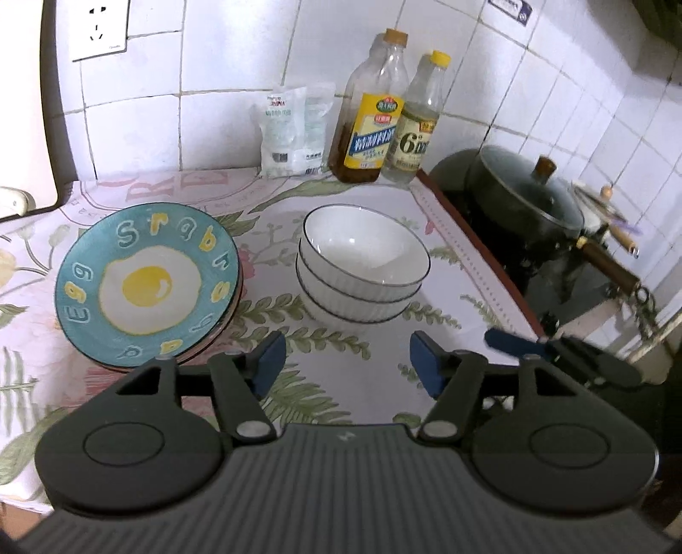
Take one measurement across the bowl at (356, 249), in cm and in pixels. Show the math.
True size ≈ 11.4 cm
Edge pixels: (303, 229), (424, 278)
Size in the image = √((424 - 303)² + (278 - 229)²) = 131 px
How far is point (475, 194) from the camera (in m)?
0.520
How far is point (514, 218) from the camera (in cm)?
46.2
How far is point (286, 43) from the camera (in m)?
0.354
